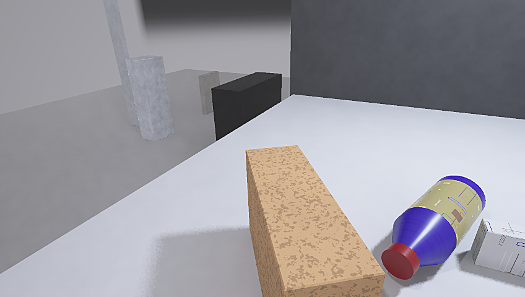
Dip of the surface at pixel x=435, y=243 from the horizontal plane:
55 deg
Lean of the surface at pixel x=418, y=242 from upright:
58 deg
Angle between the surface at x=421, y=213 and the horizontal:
12 deg
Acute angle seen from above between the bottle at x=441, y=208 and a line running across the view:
41 deg
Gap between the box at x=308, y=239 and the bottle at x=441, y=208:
2.3 inches
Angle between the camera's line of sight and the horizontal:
25 deg
